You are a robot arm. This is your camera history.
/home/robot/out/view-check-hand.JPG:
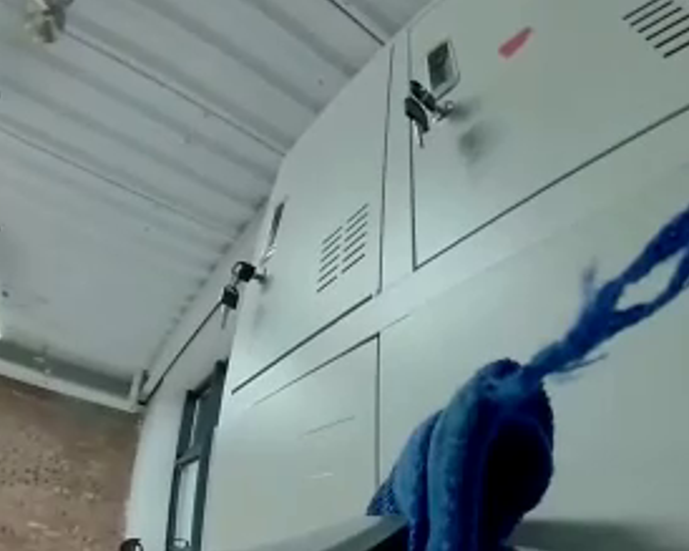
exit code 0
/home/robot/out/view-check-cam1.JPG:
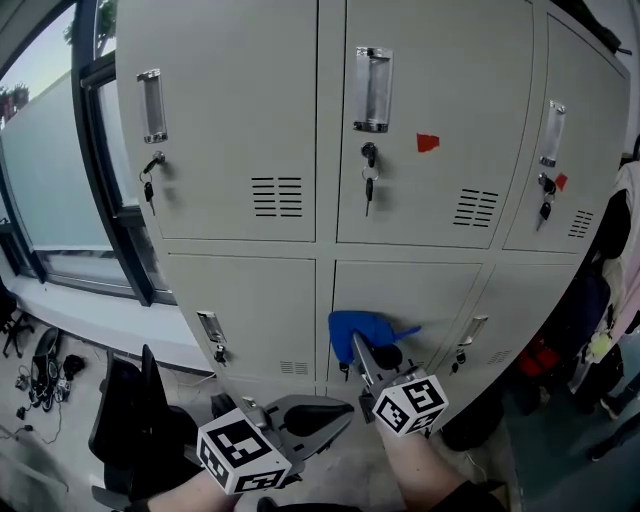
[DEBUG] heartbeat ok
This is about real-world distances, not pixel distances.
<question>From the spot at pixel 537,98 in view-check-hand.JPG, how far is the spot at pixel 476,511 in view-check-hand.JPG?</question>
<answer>0.23 m.</answer>
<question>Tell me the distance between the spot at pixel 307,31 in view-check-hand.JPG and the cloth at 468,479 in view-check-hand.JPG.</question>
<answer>1.76 m.</answer>
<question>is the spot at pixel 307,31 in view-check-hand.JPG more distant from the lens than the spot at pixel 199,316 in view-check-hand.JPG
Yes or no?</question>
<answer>No.</answer>
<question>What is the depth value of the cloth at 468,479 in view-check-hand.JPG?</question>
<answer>0.06 m.</answer>
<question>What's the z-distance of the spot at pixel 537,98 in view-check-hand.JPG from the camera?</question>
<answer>0.20 m.</answer>
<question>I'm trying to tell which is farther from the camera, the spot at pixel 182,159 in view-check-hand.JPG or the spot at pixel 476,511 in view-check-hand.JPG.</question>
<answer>The spot at pixel 182,159 in view-check-hand.JPG.</answer>
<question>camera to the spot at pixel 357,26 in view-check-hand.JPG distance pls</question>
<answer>1.45 m.</answer>
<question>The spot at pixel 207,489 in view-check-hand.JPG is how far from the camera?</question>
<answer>2.62 m.</answer>
